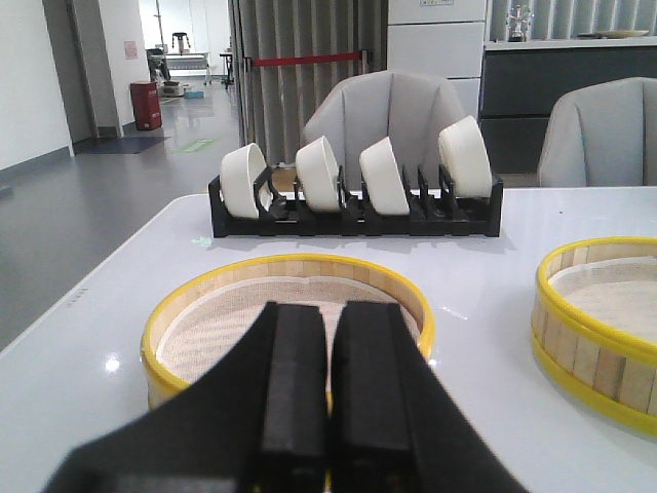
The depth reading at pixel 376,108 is 1.58 m.
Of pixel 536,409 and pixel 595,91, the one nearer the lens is pixel 536,409.
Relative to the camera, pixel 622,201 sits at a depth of 0.82 m.
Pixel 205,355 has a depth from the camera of 0.42 m.
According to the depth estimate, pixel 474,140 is 0.68 m from the camera.
